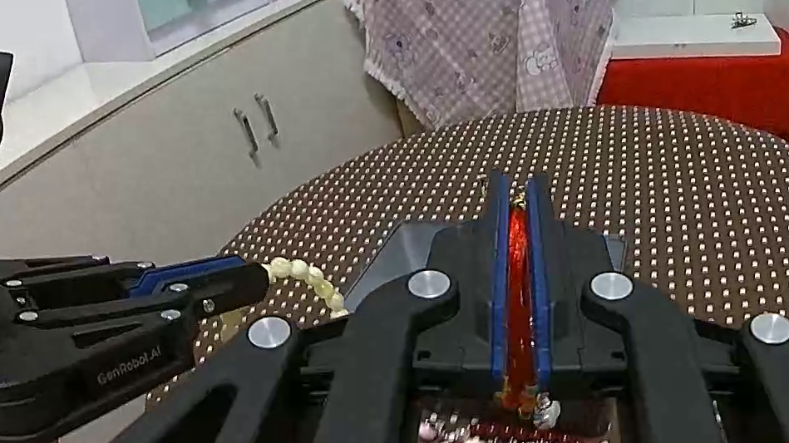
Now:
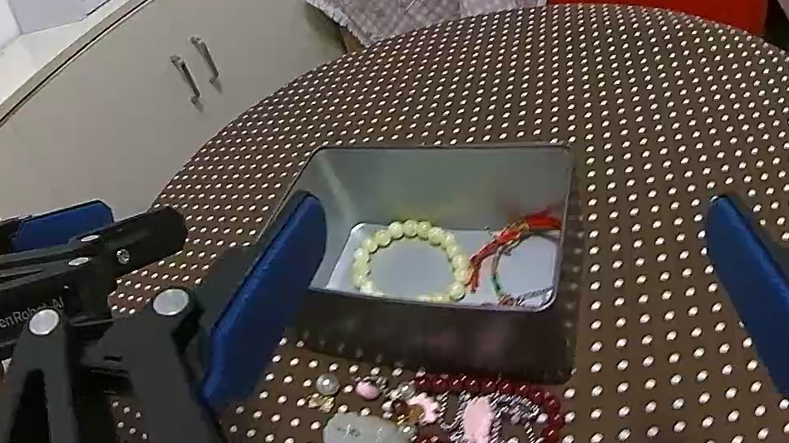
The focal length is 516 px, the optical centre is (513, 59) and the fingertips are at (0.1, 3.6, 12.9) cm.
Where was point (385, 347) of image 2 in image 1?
[444, 398]
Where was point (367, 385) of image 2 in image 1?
[426, 428]
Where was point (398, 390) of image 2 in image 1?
[455, 433]
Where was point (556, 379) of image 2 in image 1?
[594, 432]
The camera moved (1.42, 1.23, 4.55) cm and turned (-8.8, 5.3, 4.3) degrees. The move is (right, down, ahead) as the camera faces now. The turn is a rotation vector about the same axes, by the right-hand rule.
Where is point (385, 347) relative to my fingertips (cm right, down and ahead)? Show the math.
Match in image 1: (444, 398)
Lens distortion: too large to triangulate
Depth by eye ≈ 20.1 cm
Right of the camera ≈ -5.8 cm
Down from the camera ≈ 13.0 cm
Offset = (right, down, depth) − fingertips = (-5.8, 13.0, 20.1) − (0.1, 3.6, 12.9) = (-5.9, 9.4, 7.2) cm
Between the fingers? no
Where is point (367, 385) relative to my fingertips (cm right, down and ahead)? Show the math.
Match in image 1: (426, 428)
Lens distortion: too large to triangulate
Depth by eye ≈ 19.7 cm
Right of the camera ≈ -6.8 cm
Down from the camera ≈ 15.1 cm
Offset = (right, down, depth) − fingertips = (-6.8, 15.1, 19.7) − (0.1, 3.6, 12.9) = (-6.9, 11.5, 6.8) cm
Between the fingers? no
